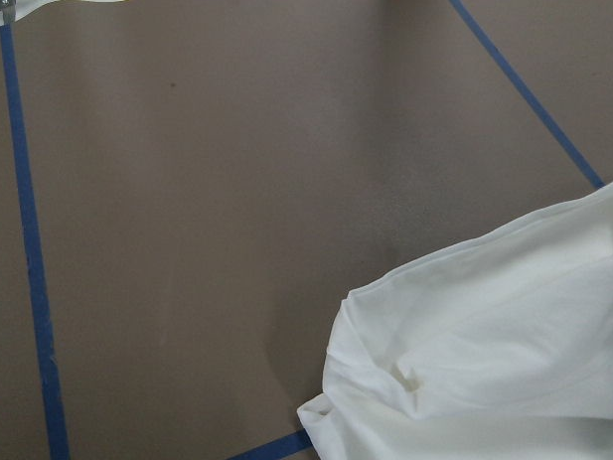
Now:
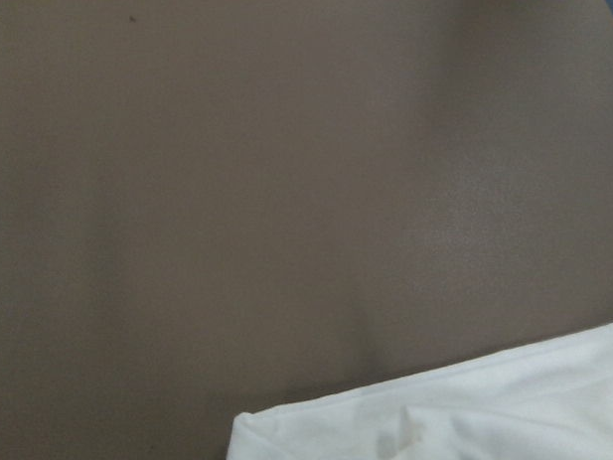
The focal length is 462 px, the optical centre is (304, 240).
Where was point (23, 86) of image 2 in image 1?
[116, 138]
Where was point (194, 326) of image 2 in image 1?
[281, 260]
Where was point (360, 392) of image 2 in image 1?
[386, 274]
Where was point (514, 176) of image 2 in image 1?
[441, 143]
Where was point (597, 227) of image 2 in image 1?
[493, 163]
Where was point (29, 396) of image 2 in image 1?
[195, 317]
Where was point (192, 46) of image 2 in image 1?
[221, 95]
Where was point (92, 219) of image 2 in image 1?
[196, 212]
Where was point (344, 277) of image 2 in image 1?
[359, 217]
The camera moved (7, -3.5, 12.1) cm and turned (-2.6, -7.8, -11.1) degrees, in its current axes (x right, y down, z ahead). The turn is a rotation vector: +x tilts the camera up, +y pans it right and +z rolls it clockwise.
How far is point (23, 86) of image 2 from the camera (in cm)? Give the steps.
In image 1: (116, 138)
Lens distortion: small
Corrected for the turn = (116, 138) rotated by (2.6, 7.8, 11.1) degrees = (208, 93)
Disparity in x = 208 - 23 = 185 px
Pixels from centre = 208 - 304 = -96 px
Depth = (focal length · move right - pixels from centre · move ahead) / disparity = (462 · 7 - (-96) · 12.1) / 185 = (3234 - (-1161.6)) / 185 = 4395.6 / 185 = 23.8 cm
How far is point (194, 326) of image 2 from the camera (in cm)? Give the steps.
In image 1: (281, 260)
Lens distortion: small
Corrected for the turn = (281, 260) rotated by (2.6, 7.8, 11.1) degrees = (342, 240)
Disparity in x = 342 - 194 = 148 px
Pixels from centre = 342 - 304 = 38 px
Depth = (focal length · move right - pixels from centre · move ahead) / disparity = (462 · 7 - 38 · 12.1) / 148 = (3234 - 459.8) / 148 = 2774.2 / 148 = 18.7 cm
